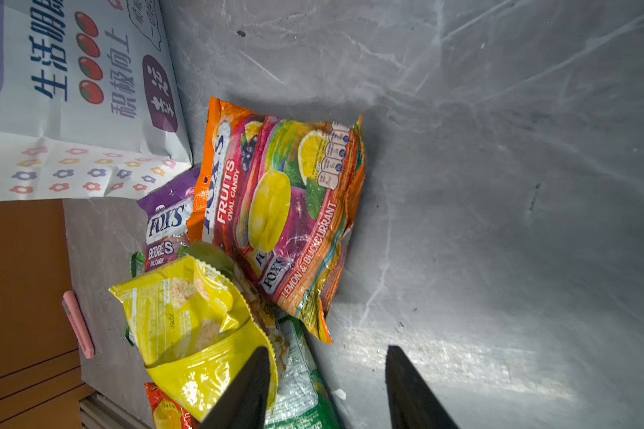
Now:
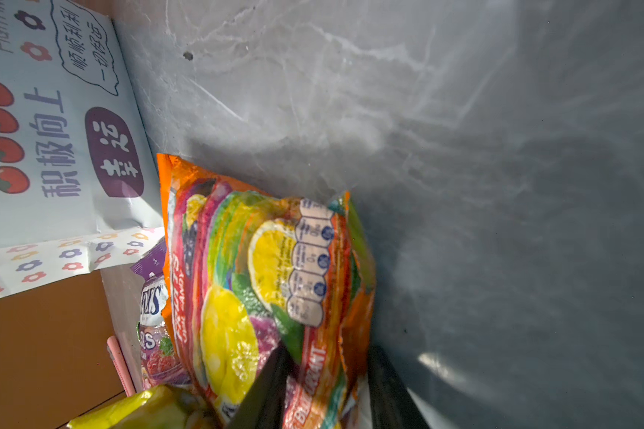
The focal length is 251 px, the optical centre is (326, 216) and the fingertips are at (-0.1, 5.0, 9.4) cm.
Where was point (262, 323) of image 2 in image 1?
[297, 193]
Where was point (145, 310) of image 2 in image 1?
[163, 226]
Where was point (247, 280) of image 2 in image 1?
[295, 164]
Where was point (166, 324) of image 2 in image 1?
[189, 231]
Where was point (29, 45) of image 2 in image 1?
out of view
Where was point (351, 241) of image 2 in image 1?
[358, 143]
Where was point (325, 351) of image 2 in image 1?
[335, 205]
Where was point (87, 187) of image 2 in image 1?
[140, 113]
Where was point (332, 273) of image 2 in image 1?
[346, 159]
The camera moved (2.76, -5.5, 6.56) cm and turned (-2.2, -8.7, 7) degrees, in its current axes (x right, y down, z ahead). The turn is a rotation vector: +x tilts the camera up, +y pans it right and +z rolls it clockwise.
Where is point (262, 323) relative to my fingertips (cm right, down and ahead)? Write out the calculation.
In image 1: (297, 193)
Lens distortion: small, but non-square pixels can throw off triangulation
Depth ≈ 8.7 cm
Right of the camera ≈ -2.2 cm
Down from the camera ≈ 3.5 cm
Offset = (right, down, depth) - fingertips = (-2.2, 3.5, 8.7) - (-0.1, 5.0, 9.4) = (-2.1, -1.5, -0.7) cm
Would closing now pinch that exact spot? maybe
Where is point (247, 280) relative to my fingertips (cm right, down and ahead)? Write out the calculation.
In image 1: (295, 164)
Lens distortion: small, but non-square pixels can throw off triangulation
Depth ≈ 8.7 cm
Right of the camera = (x - centre x) * depth / focal length = (247 - 326) * 8.7 / 251 = -2.7 cm
Down from the camera = (y - centre y) * depth / focal length = (280 - 216) * 8.7 / 251 = 2.2 cm
Offset = (right, down, depth) - fingertips = (-2.7, 2.2, 8.7) - (-0.1, 5.0, 9.4) = (-2.6, -2.8, -0.7) cm
Would closing now pinch that exact spot? no
